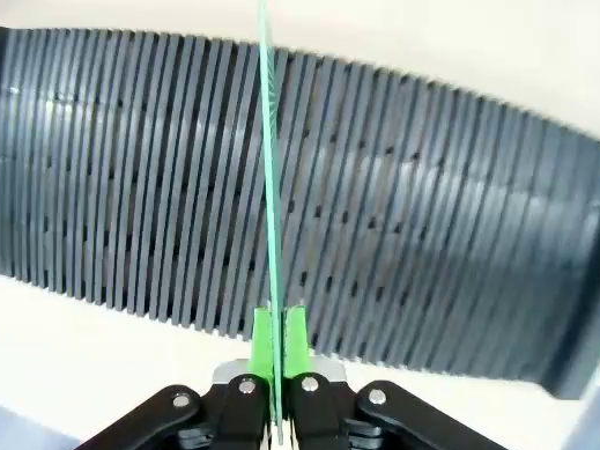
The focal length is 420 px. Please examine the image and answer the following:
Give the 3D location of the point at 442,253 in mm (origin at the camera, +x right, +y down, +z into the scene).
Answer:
(86, 17, 242)

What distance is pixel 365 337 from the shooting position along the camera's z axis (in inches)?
10.09

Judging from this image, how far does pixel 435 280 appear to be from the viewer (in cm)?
24.6

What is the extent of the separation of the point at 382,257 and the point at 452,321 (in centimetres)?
6.5

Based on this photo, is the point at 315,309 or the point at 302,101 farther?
the point at 315,309

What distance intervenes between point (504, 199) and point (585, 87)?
0.370ft

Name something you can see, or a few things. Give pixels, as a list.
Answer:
- PCB (271, 167)

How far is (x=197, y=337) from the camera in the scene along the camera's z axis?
27.3 centimetres

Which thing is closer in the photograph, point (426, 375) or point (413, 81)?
point (413, 81)

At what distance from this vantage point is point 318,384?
107 millimetres

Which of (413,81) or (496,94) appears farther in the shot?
(496,94)

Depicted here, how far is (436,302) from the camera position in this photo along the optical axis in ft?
0.814

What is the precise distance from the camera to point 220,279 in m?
0.248

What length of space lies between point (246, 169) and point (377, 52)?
0.106 meters

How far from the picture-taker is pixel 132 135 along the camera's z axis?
23.0cm

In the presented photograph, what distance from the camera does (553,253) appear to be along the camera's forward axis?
23.9 centimetres

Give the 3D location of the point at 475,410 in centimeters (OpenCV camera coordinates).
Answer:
(13.9, 14.5, 28.7)

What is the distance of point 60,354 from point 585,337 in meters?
0.393
